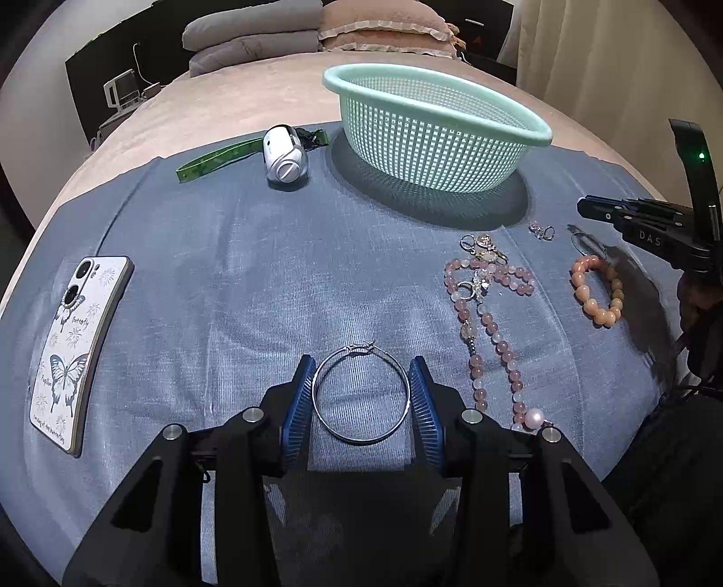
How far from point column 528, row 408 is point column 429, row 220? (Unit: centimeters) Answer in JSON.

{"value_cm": 14.4}

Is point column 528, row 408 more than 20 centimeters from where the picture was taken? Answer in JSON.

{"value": false}

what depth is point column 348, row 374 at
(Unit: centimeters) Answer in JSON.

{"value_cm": 13.2}

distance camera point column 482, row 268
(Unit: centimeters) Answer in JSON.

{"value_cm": 17.0}

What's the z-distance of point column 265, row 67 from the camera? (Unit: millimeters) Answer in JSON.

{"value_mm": 646}

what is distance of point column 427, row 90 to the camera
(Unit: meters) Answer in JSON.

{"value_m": 0.260}

